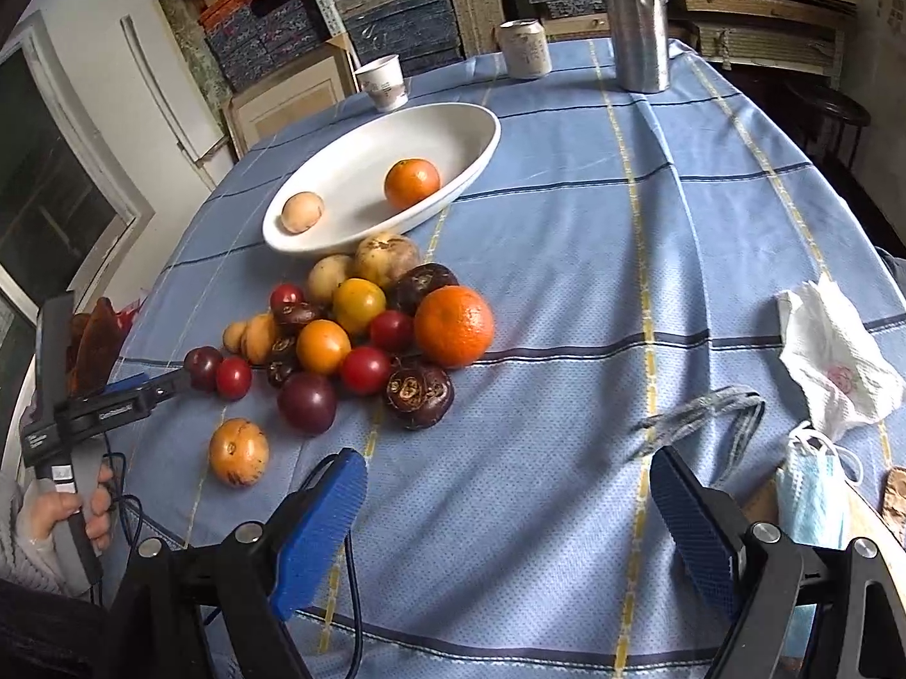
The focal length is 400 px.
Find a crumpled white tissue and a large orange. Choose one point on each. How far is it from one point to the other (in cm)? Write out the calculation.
Crumpled white tissue: at (835, 357), depth ~ 16.9 cm
Large orange: at (454, 325), depth ~ 20.5 cm
Gap across the image ~ 21.6 cm
Depth gap = 20.5 - 16.9 = 3.6 cm
Straight-line distance = sqrt(gap across the image**2 + depth gap**2) = sqrt(21.6**2 + 3.6**2) = 21.9 cm
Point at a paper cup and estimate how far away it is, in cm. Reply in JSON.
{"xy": [383, 82], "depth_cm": 48.0}
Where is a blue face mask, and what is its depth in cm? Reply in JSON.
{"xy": [816, 498], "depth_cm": 11.3}
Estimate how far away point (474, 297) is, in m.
0.214
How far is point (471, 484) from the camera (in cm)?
18.8
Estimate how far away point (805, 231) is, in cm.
22.5
